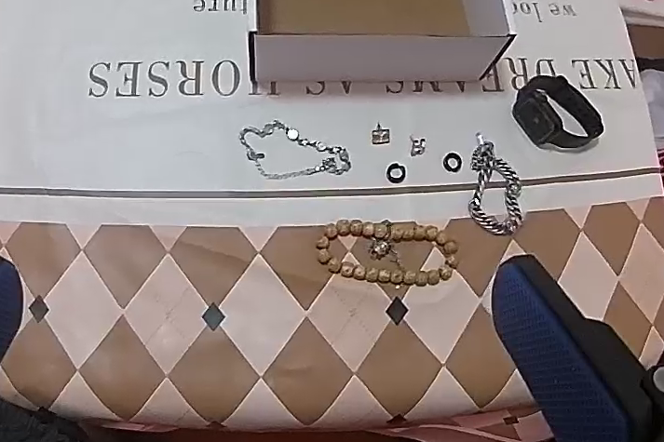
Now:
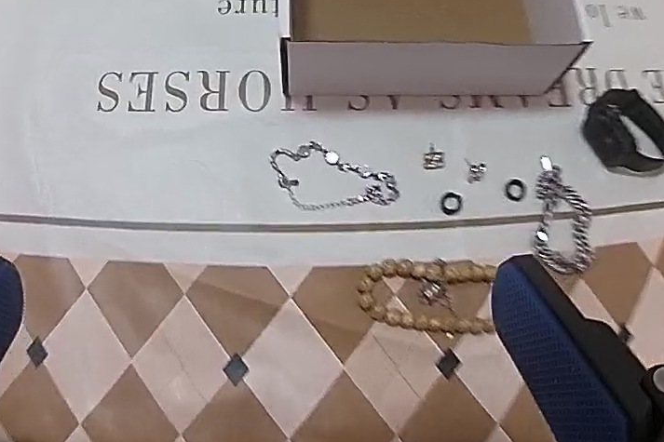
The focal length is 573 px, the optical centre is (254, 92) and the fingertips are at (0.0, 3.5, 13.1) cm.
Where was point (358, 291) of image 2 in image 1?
[317, 247]
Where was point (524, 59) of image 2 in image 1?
[460, 49]
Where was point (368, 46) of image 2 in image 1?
[325, 39]
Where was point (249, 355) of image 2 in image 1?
[224, 304]
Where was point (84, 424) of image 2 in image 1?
[81, 371]
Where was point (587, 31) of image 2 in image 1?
[513, 25]
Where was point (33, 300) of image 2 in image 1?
[34, 263]
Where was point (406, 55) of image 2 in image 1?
[358, 46]
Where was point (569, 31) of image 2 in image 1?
[498, 25]
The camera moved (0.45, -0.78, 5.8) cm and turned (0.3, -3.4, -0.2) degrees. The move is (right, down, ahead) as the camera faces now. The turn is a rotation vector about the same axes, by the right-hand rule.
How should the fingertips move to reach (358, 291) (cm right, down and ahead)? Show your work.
Match in image 1: (317, 247)
Lens distortion: too large to triangulate
Depth by eye ≈ 30.7 cm
Right of the camera ≈ 5.9 cm
Down from the camera ≈ 11.2 cm
Offset = (right, down, depth) - fingertips = (5.9, 11.2, 30.7) - (0.0, 3.5, 13.1) = (5.9, 7.7, 17.6) cm
Between the fingers? no
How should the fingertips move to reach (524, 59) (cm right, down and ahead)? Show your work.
Match in image 1: (460, 49)
Lens distortion: too large to triangulate
Depth by eye ≈ 30.3 cm
Right of the camera ≈ 15.6 cm
Down from the camera ≈ -1.9 cm
Offset = (right, down, depth) - fingertips = (15.6, -1.9, 30.3) - (0.0, 3.5, 13.1) = (15.6, -5.4, 17.2) cm
Between the fingers? no
